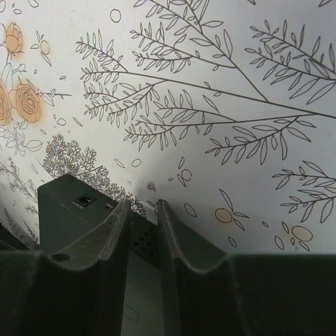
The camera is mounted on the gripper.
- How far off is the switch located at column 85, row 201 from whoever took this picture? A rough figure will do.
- The depth is 6 inches.
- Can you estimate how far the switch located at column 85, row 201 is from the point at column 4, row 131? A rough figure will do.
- That's roughly 4 inches.
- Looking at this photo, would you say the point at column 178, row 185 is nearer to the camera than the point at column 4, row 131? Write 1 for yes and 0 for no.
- 1
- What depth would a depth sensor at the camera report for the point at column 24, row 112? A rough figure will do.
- Close to 7 inches.
